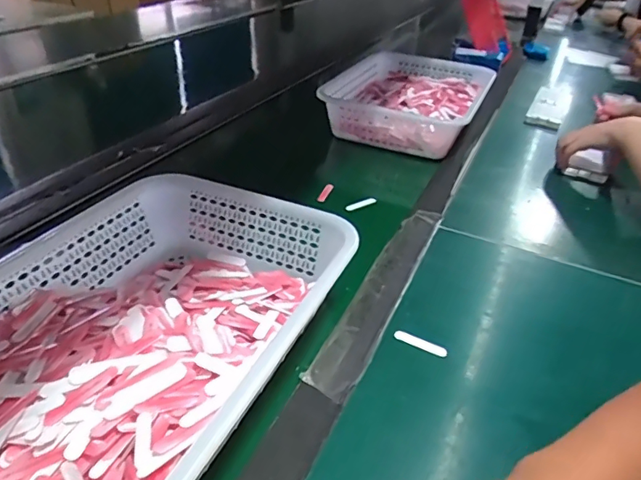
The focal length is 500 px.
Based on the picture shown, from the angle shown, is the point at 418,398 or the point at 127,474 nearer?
the point at 127,474

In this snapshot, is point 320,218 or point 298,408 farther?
point 320,218

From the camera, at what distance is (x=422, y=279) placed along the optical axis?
1.786 ft

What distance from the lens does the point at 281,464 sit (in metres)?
0.363

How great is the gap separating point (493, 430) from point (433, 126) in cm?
52.6

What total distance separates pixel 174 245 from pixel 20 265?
0.557ft

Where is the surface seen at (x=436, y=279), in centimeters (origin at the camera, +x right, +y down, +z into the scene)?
(13.0, 4.5, 55.4)

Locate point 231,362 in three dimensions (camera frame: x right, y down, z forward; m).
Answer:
(-0.067, 0.093, 0.378)

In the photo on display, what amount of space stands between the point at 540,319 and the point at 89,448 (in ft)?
1.417

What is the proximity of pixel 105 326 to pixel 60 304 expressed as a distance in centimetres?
6.7

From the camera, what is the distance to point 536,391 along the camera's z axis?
43.3cm

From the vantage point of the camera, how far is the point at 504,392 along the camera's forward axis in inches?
16.93

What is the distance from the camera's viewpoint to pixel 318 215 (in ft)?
1.680

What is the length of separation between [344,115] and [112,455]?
65.2cm

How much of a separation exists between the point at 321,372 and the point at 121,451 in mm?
172

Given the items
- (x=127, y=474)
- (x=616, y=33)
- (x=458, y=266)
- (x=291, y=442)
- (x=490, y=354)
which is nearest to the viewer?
(x=127, y=474)

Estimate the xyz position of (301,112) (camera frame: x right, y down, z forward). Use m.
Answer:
(-0.033, -0.219, 0.855)

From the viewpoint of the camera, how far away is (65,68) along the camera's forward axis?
1176 millimetres

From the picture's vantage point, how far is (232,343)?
0.402m

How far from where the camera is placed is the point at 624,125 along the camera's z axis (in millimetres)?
736

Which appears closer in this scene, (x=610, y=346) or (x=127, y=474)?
(x=127, y=474)

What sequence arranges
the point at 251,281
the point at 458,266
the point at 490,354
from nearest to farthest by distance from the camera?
the point at 490,354
the point at 251,281
the point at 458,266

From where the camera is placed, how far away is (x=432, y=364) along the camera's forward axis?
455 mm
